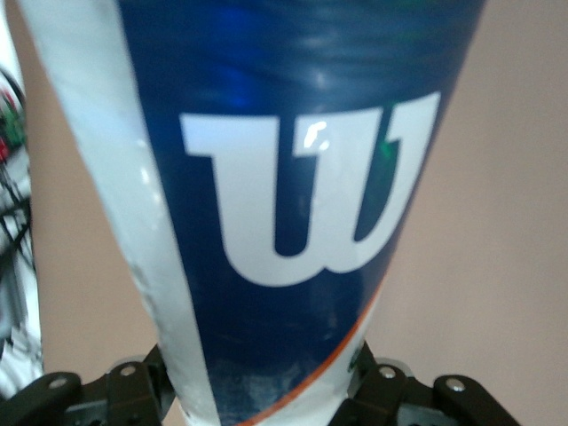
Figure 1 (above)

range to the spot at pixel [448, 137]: 9.9 inches
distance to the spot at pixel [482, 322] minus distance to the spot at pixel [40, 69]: -1.8 inches
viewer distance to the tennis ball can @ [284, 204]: 4.2 inches
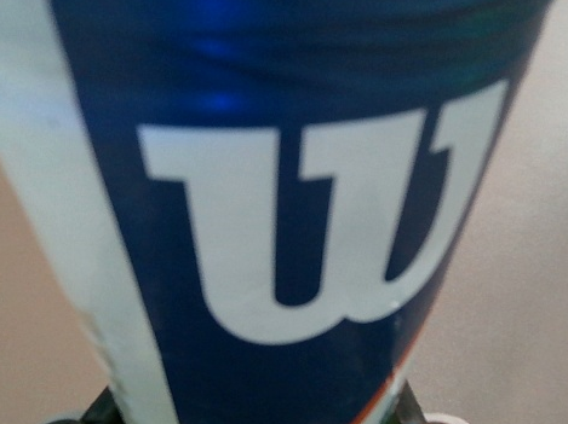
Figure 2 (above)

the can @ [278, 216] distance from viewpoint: 2.4 inches
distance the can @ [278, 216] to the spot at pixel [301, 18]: 0.9 inches
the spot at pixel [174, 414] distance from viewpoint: 3.4 inches
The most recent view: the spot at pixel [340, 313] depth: 2.9 inches
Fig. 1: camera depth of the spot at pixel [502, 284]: 10.5 inches
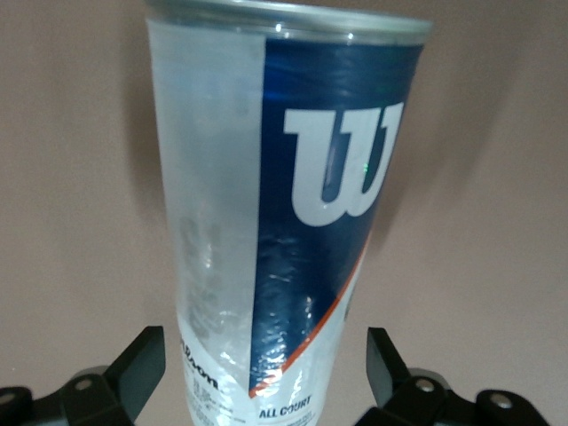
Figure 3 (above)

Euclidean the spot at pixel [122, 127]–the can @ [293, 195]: 4.0 inches
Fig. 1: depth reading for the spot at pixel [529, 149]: 9.4 inches
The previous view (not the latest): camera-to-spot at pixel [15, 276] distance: 11.3 inches
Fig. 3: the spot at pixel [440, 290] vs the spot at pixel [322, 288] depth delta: 3.5 inches
